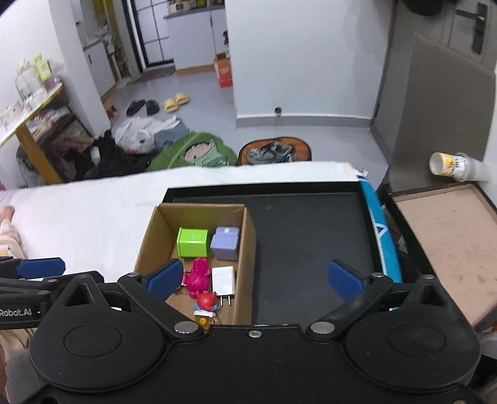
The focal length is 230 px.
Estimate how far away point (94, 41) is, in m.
1.702
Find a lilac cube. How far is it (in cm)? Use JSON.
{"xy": [225, 243], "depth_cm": 37.4}
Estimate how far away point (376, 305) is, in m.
0.068
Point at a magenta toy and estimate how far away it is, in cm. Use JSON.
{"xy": [199, 275], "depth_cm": 35.7}
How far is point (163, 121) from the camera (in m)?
1.640
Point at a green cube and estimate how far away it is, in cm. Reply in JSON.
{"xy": [193, 242], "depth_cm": 37.4}
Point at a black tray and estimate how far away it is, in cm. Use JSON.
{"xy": [304, 233], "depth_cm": 43.3}
